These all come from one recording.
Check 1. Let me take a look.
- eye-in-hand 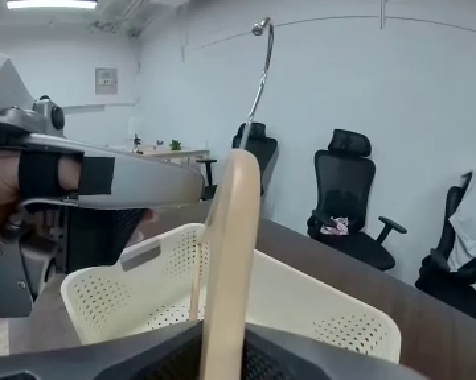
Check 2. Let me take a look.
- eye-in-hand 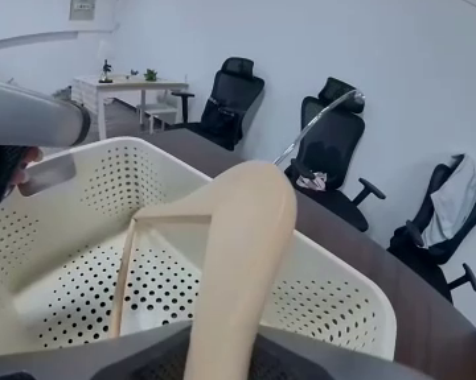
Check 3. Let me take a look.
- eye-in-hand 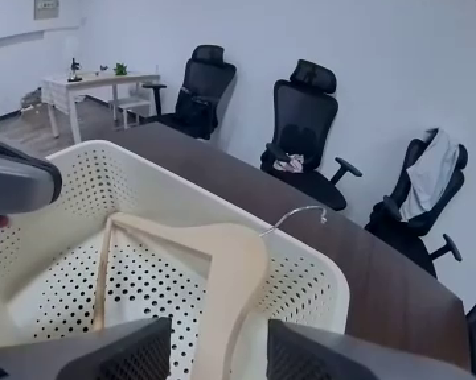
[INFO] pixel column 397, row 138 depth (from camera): 125.4 cm
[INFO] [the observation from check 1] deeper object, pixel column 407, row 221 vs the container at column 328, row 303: pixel column 407, row 221
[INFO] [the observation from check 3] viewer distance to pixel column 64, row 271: 21.6 cm
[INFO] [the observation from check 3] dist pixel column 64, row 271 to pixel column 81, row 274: 3.0 cm
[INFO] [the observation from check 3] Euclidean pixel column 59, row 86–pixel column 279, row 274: 222.5 cm
